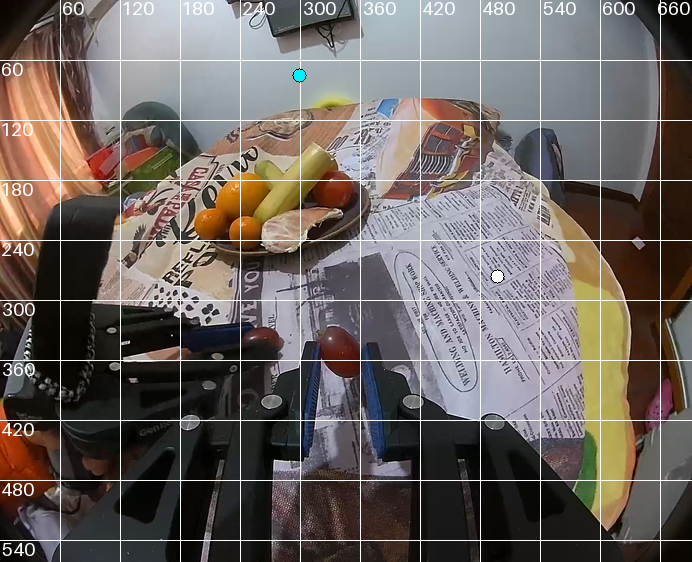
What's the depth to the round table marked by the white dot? 7.6 in
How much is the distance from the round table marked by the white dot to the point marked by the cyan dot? 53.9 in
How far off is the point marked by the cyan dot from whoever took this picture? 40.0 in
